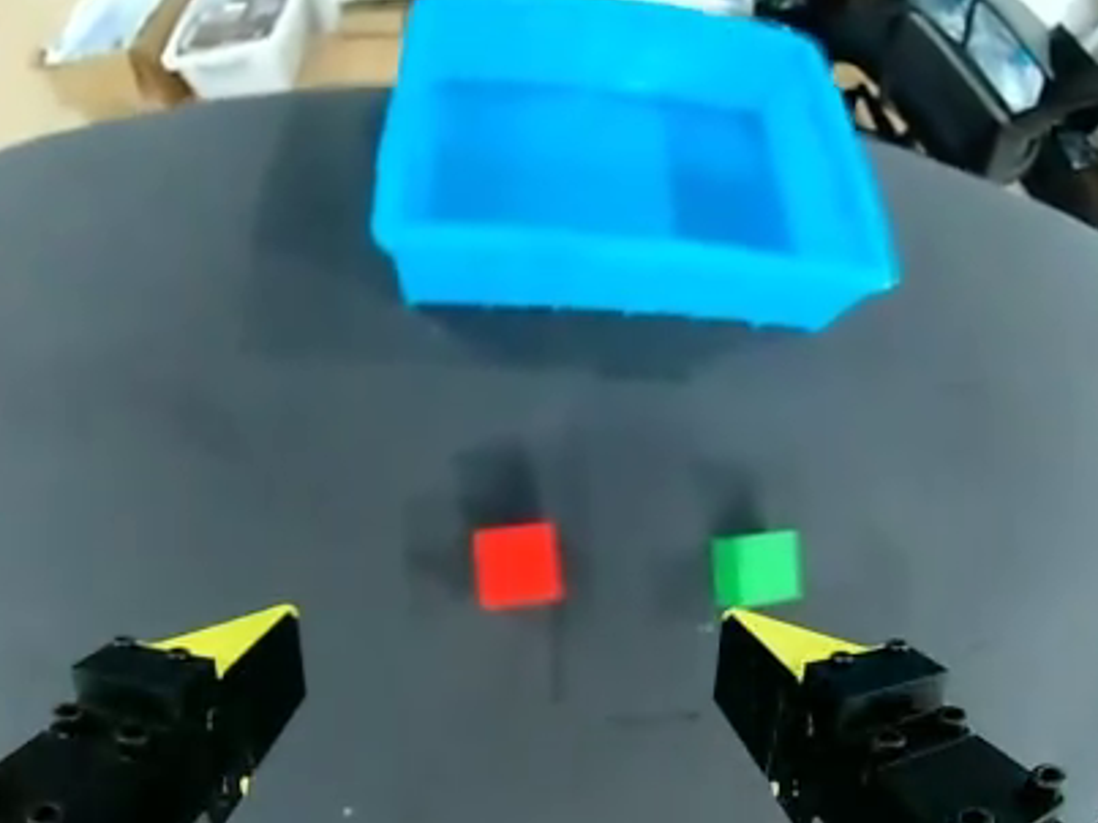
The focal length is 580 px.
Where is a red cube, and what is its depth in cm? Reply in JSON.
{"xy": [513, 565], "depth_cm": 21.7}
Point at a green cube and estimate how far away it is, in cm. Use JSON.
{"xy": [756, 565], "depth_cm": 22.2}
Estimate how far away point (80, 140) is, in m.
0.291
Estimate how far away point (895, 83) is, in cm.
76.8
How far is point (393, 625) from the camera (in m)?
0.235
